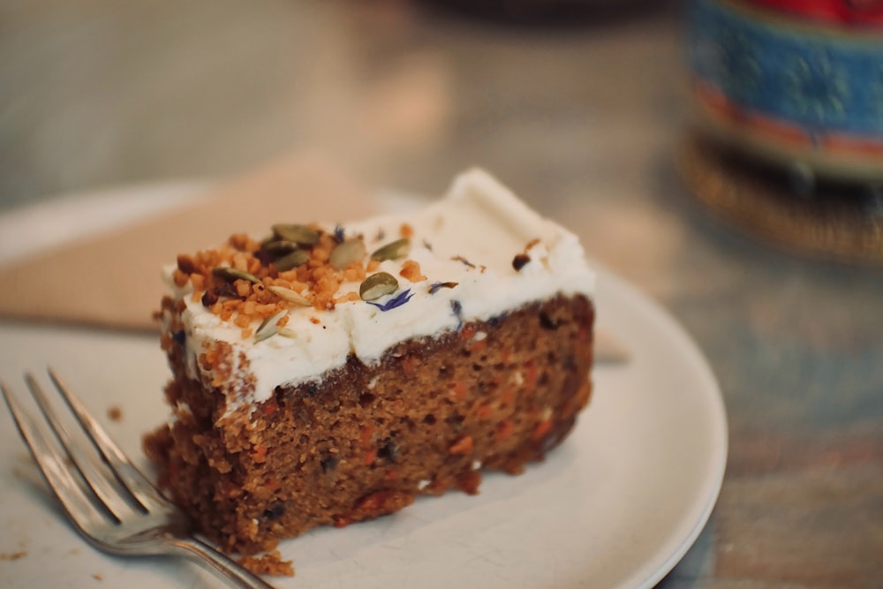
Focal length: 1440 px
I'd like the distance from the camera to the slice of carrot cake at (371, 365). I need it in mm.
304mm.

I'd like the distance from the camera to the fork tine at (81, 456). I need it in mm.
316mm.

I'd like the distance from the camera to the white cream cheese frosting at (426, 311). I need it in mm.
305mm.

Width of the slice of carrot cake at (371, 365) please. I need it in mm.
62mm.

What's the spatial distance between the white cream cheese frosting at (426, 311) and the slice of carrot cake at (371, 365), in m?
0.016m.

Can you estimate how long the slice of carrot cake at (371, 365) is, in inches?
4.1in.

